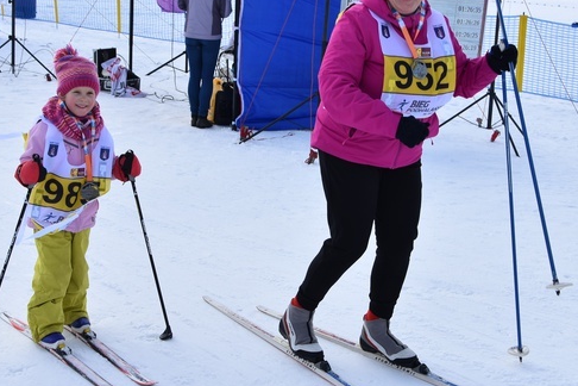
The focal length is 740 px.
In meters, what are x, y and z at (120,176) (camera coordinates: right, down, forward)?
(-0.71, -0.07, 3.14)

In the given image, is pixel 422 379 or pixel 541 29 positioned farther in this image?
pixel 541 29

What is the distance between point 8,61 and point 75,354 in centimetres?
983

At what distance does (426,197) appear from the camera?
5.99m

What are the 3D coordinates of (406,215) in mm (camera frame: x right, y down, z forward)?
(467, 87, 2931)

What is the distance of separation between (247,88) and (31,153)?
17.8 ft

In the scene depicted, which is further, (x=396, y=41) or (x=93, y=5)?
(x=93, y=5)

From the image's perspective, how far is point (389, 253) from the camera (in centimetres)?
302

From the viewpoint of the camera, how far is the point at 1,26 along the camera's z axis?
16897mm

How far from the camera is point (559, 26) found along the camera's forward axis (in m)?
17.1

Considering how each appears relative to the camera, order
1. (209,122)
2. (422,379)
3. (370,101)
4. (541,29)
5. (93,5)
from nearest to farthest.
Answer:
(370,101)
(422,379)
(209,122)
(541,29)
(93,5)

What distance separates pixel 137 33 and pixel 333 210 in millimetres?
15430

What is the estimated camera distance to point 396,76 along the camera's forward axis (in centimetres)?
270

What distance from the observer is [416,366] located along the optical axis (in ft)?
10.2

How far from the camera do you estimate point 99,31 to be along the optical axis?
57.1ft

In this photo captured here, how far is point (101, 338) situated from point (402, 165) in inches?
60.9

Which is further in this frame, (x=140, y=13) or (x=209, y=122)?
(x=140, y=13)

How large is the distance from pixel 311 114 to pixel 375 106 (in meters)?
5.88

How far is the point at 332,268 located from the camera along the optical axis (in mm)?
2964

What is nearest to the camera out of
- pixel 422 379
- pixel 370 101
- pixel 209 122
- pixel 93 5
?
pixel 370 101

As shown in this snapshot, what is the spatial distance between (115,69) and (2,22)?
9.55m

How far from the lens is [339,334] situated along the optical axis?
11.5 ft

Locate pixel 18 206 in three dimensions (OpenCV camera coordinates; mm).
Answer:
(-1911, 95, 5247)
